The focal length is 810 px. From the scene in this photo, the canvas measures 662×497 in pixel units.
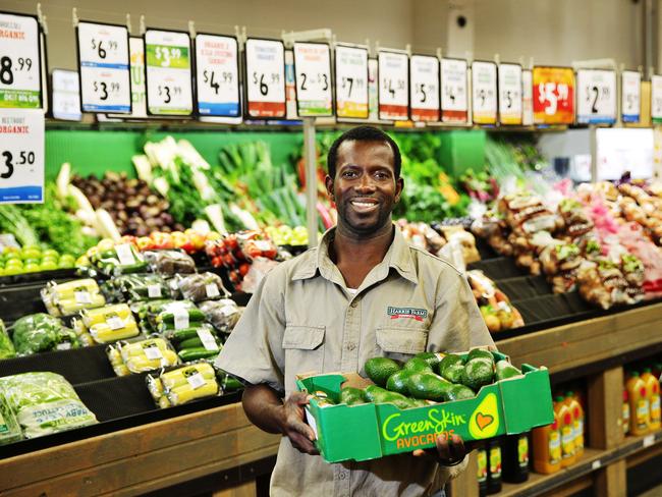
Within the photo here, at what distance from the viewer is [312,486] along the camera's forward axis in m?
2.29

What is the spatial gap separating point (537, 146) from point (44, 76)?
821cm

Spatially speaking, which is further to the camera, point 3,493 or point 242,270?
point 242,270

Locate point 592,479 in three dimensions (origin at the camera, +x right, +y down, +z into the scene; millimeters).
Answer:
(1622, 1432, 5047)

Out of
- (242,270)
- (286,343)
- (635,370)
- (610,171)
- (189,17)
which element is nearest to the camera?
(286,343)

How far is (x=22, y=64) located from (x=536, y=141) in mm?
8274

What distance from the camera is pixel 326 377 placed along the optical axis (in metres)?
2.12

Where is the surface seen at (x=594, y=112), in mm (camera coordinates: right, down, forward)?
(2098, -1083, 6477)

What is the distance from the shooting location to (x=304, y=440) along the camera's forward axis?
2045 millimetres

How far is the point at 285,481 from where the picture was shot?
2324 millimetres

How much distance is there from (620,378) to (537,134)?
6.17 meters

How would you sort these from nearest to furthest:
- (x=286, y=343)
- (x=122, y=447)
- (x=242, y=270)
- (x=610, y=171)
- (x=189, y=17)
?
(x=286, y=343), (x=122, y=447), (x=242, y=270), (x=189, y=17), (x=610, y=171)

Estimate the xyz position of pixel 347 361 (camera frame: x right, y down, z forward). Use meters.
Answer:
(0.05, 0.31, 2.25)

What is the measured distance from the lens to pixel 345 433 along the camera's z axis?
192 cm

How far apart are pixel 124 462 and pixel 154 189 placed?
12.2 ft

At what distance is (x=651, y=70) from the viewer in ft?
24.1

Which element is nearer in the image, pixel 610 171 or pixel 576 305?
pixel 576 305

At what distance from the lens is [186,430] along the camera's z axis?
3104 mm

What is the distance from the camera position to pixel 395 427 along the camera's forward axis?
77.0 inches

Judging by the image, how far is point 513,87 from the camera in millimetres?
5941

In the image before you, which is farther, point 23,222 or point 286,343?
point 23,222

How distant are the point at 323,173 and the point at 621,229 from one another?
2.99 meters

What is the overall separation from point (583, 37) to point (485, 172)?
3.69 m
